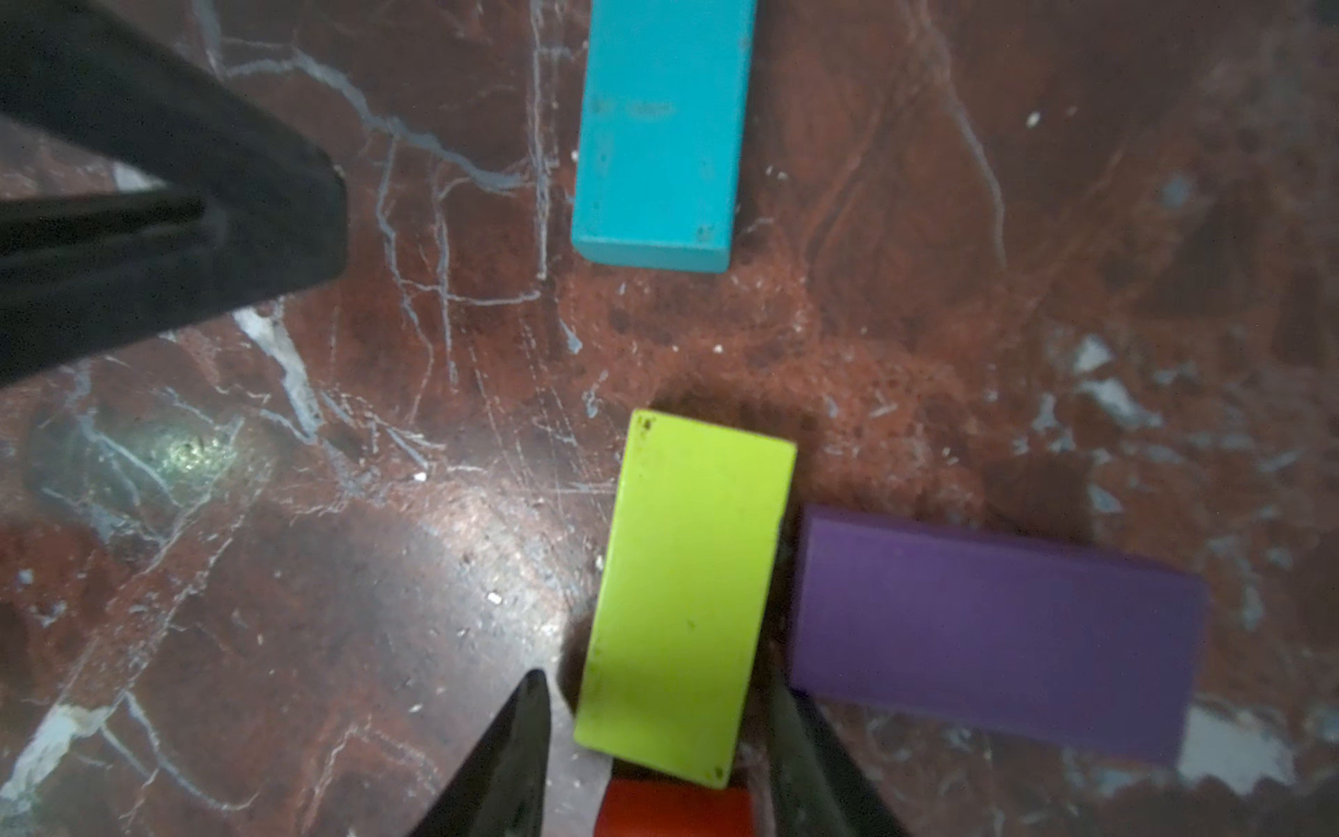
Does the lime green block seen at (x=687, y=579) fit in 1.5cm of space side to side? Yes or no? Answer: no
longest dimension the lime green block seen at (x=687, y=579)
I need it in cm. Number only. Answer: 6
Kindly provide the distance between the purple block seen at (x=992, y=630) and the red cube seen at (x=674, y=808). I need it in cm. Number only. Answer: 7
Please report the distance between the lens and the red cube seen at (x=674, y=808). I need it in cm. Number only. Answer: 9
